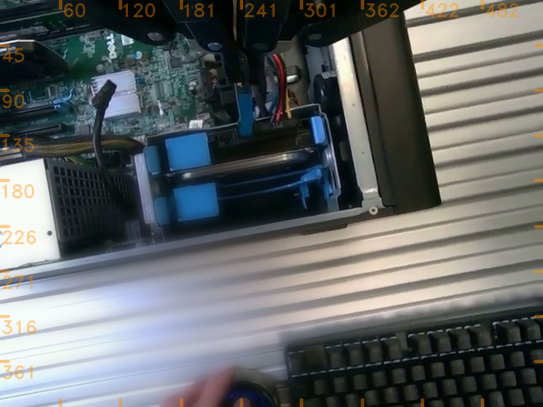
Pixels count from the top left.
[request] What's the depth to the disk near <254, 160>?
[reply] The range from the camera to the disk near <254, 160> is 21.4 cm.
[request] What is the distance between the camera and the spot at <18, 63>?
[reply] The spot at <18, 63> is at a depth of 29.8 cm.
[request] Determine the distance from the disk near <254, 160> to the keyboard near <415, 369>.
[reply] Between the disk near <254, 160> and the keyboard near <415, 369>, the distance is 26.8 cm.
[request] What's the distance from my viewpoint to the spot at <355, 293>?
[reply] The image puts the spot at <355, 293> at a depth of 36.5 cm.
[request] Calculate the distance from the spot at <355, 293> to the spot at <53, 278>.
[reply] distance from the spot at <355, 293> to the spot at <53, 278> is roughly 33.8 cm
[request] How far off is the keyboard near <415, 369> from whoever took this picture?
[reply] The camera is separated from the keyboard near <415, 369> by 32.4 cm.
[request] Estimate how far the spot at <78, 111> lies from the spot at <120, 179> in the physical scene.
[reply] The direct distance between the spot at <120, 179> and the spot at <78, 111> works out to 11.6 cm.
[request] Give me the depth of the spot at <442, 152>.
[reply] The camera depth at the spot at <442, 152> is 36.5 cm.
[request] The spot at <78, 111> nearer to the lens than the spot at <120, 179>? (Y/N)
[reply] N
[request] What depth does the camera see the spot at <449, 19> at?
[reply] The camera is separated from the spot at <449, 19> by 36.6 cm.
